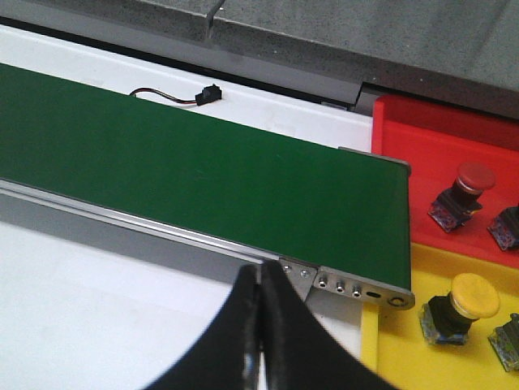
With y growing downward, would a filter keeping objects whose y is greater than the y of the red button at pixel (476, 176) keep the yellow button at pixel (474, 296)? Yes.
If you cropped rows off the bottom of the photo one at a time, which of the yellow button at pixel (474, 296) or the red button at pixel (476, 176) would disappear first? The yellow button.
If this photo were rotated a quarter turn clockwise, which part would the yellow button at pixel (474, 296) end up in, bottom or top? Bottom.
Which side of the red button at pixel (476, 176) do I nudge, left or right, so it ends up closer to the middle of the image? Right.
